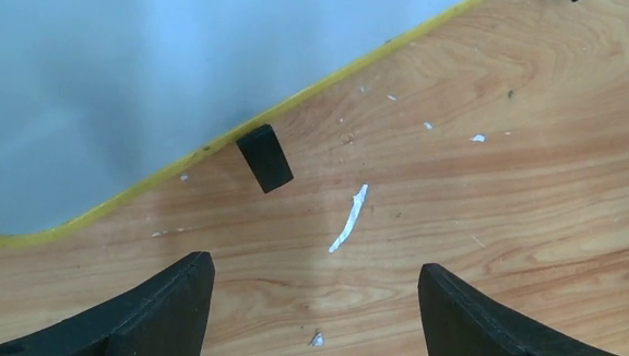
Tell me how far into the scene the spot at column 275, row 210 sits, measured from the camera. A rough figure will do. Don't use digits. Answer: Two hundred one millimetres.
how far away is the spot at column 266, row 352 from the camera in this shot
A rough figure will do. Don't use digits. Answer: Two hundred four millimetres.
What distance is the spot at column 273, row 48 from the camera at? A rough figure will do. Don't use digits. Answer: One hundred forty-one millimetres.
